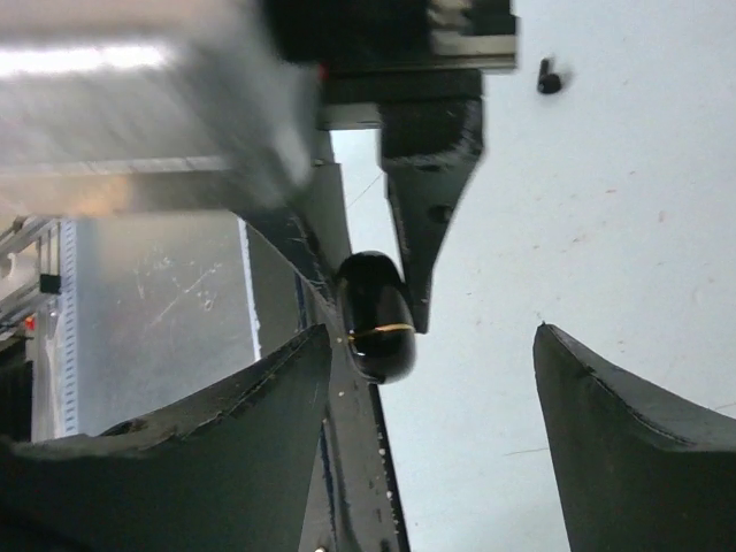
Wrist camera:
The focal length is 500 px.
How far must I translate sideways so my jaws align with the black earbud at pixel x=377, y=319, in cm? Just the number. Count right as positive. -1.7
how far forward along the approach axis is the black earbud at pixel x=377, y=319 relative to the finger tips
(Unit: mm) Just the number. 5
